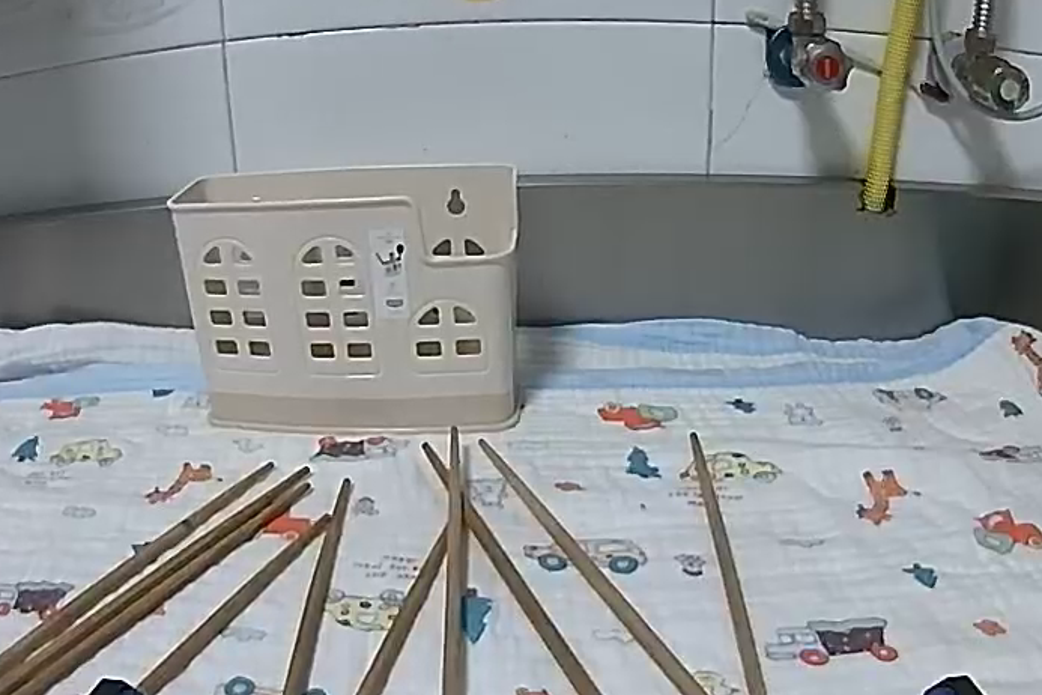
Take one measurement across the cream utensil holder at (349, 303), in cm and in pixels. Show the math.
Actual size: about 15.5 cm
Edge pixels: (343, 171), (347, 429)
Apparent size = sqrt((347 - 343)^2 + (429 - 171)^2) = 258 px
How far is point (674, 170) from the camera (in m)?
0.63
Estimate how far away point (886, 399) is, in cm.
56.5
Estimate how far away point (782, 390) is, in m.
0.58
